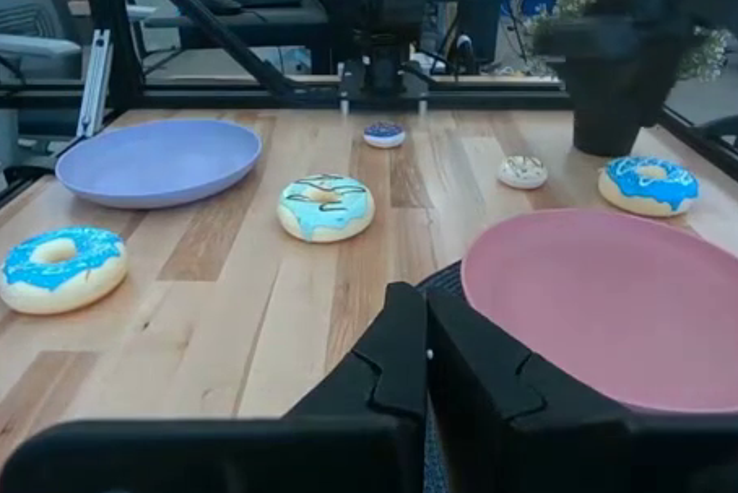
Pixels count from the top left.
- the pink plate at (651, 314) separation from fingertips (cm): 28.4
